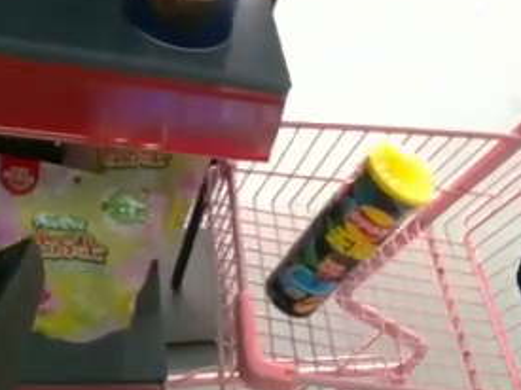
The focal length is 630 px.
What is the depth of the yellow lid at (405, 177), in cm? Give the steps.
Physical size ~ 6.5 cm
Edges: (375, 147), (430, 202)
Size in the image = sqrt((430 - 375)**2 + (202 - 147)**2) = 78 px
Distance from the camera = focal length * physical size / size in the image = 630 * 6.5 / 78 = 52.5 cm
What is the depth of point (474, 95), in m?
2.197
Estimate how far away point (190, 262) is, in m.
1.373
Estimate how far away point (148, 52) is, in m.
0.332
